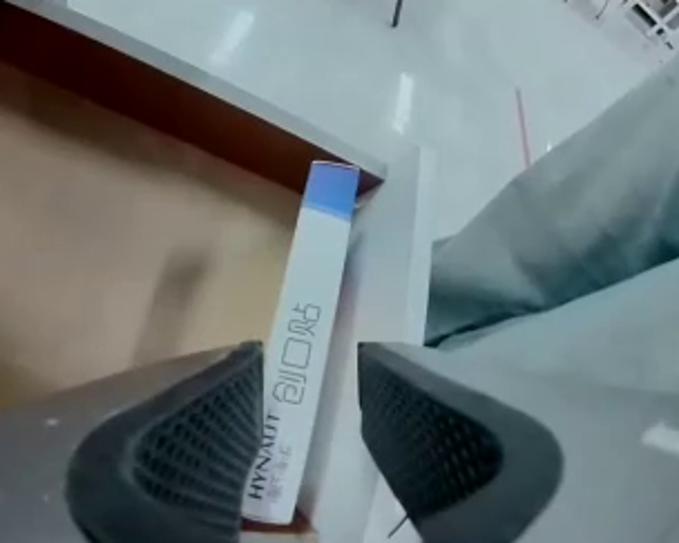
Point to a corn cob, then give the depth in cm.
I can't tell, because I don't see any corn cob.

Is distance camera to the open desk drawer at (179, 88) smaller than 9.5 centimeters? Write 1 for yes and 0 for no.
0

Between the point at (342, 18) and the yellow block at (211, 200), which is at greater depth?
There isn't a yellow block in this view.

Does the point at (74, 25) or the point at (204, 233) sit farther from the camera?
The point at (204, 233)

